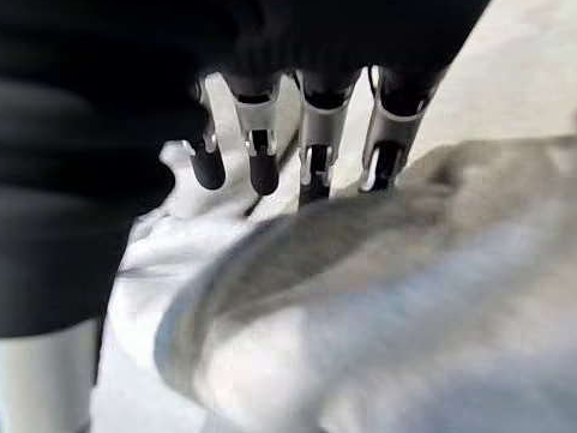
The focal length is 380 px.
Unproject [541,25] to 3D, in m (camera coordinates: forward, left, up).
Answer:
(0.223, -0.137, 0.103)

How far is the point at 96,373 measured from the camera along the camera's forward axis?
0.098 m

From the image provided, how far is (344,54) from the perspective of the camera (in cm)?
9.5

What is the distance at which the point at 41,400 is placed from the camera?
0.083m

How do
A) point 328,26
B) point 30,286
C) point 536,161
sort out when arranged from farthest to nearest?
point 536,161 > point 328,26 > point 30,286

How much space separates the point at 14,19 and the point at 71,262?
3.6 centimetres

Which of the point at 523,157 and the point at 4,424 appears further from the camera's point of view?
the point at 523,157

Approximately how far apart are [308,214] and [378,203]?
29mm

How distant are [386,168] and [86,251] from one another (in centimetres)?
11.5

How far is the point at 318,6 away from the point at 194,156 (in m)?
0.095

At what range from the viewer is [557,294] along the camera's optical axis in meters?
0.106

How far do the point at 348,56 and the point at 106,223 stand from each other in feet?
0.221

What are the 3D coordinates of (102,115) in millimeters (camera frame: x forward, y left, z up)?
(52, 25, 14)

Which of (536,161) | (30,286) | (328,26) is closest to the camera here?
(30,286)

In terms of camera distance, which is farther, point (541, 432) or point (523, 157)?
point (523, 157)

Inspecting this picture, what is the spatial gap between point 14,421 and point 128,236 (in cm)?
5.0

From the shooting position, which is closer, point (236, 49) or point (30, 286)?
point (30, 286)

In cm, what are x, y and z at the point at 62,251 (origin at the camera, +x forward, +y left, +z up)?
(6.0, 3.7, -0.6)

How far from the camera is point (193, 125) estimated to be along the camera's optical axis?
0.084m

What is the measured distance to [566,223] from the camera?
10.8cm

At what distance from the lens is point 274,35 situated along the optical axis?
0.096m

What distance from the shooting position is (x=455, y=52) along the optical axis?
0.102 meters

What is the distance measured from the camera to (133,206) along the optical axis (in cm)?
7.5
